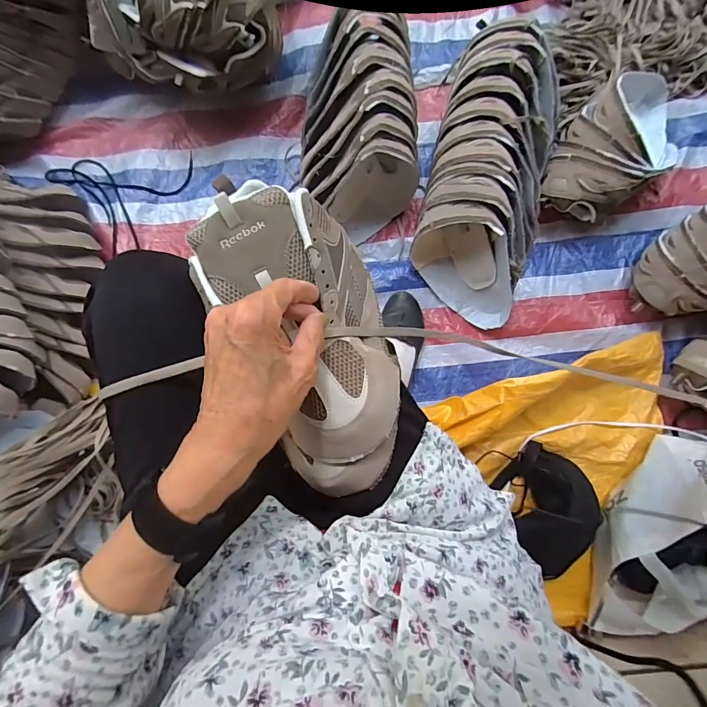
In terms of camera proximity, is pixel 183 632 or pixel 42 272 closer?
pixel 183 632

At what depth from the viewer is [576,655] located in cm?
21.4

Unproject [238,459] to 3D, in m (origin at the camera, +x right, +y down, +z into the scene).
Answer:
(-0.067, 0.062, 0.224)

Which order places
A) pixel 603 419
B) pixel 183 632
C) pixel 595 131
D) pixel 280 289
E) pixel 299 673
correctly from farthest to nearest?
1. pixel 603 419
2. pixel 595 131
3. pixel 183 632
4. pixel 280 289
5. pixel 299 673

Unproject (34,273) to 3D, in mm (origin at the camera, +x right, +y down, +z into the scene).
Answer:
(-593, -149, 709)

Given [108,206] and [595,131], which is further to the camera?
[108,206]

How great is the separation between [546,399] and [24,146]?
4.032 feet

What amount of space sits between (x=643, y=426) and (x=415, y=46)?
95.5cm

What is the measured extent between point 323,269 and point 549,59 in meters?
0.714

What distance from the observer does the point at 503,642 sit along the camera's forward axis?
221mm

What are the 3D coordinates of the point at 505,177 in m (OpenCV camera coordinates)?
(0.258, -0.299, 0.648)

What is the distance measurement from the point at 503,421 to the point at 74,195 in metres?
0.942

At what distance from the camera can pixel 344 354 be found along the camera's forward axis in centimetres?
31.1

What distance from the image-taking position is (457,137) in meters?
0.705

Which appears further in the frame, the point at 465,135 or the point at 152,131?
the point at 152,131

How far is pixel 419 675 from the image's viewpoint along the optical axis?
0.607 ft

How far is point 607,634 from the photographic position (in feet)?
2.282

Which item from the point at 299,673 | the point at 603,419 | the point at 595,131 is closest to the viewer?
the point at 299,673

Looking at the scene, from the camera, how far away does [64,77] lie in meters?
0.860

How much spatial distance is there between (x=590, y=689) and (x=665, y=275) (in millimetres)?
730

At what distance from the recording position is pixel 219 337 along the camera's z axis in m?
0.237

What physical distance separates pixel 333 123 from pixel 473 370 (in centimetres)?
54.4

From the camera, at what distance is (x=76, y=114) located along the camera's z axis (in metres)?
0.833
